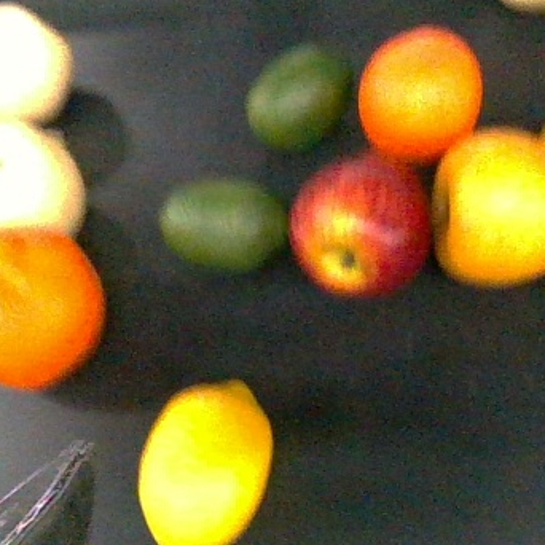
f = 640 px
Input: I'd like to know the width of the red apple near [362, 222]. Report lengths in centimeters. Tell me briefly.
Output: In reality, the red apple near [362, 222] is 7.9 centimeters wide.
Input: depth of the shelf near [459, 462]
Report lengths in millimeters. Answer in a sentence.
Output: In this image, the depth of the shelf near [459, 462] is roughly 345 millimeters.
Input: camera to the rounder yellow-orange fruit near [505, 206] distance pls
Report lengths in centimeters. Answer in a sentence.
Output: The distance from the camera to the rounder yellow-orange fruit near [505, 206] is 33.7 centimeters.
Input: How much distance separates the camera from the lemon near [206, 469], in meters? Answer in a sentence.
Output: Seen from the camera, the lemon near [206, 469] lies at a depth of 0.302 meters.
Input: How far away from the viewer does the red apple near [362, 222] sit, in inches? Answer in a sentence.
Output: The distance from the camera to the red apple near [362, 222] is 13.6 inches.
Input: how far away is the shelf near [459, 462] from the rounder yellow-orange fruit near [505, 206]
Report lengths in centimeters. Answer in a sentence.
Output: Measured point to point, the rounder yellow-orange fruit near [505, 206] and the shelf near [459, 462] are 14.0 centimeters apart.
